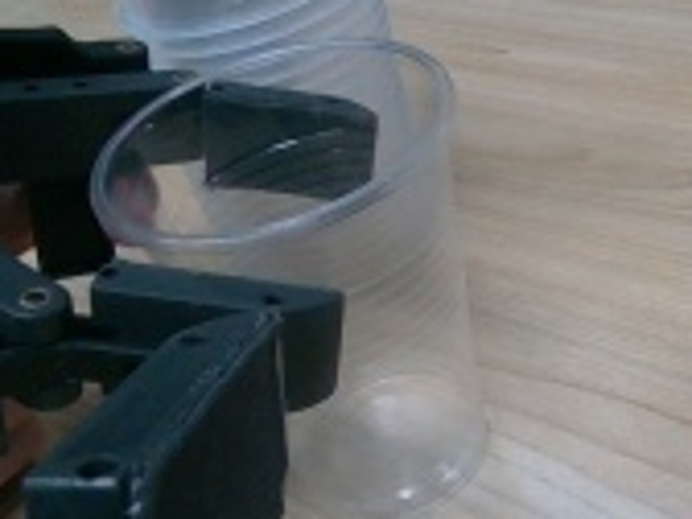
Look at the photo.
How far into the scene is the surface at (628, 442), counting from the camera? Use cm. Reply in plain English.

Estimated at 20.7cm.

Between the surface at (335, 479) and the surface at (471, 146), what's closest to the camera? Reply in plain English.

The surface at (335, 479) is closer.

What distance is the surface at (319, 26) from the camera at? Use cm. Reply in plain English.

It's 23.7cm away.

